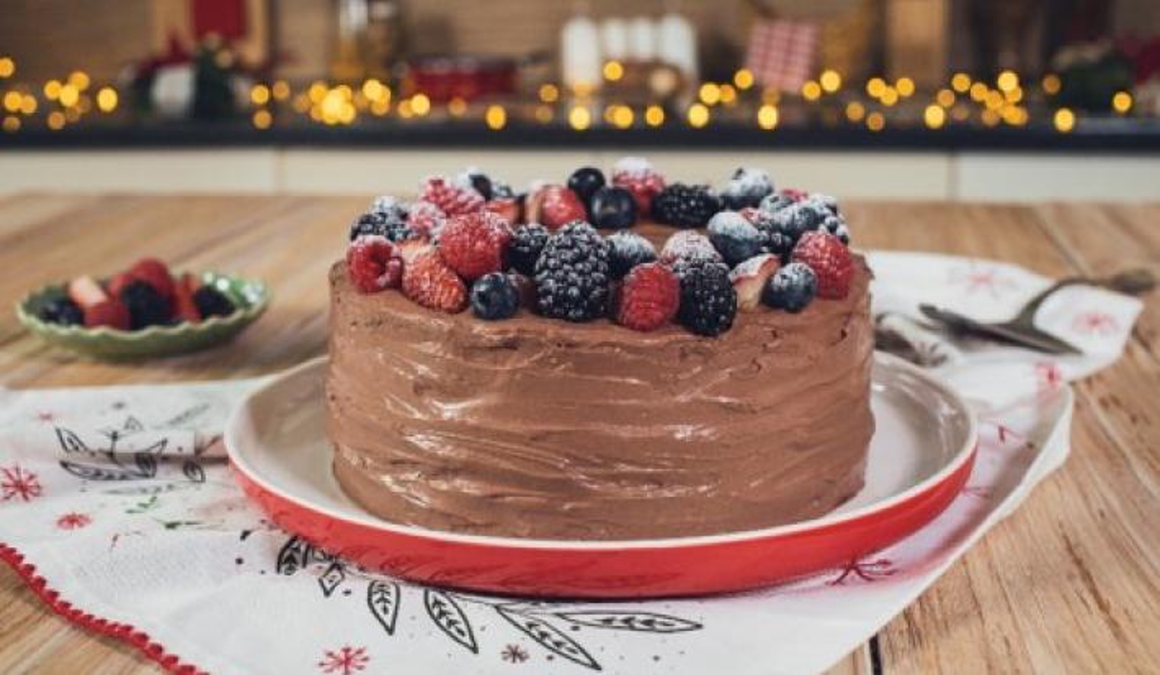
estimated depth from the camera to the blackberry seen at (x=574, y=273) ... 80.6 centimeters.
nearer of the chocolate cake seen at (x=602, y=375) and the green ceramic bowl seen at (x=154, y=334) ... The chocolate cake.
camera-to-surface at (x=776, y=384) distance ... 82.7 centimeters.
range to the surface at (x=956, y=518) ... 85.5 centimeters.
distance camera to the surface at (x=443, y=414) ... 82.6 centimeters.
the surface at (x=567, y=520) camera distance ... 81.5 centimeters.
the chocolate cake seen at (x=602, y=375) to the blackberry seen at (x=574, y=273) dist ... 3.7 centimeters.
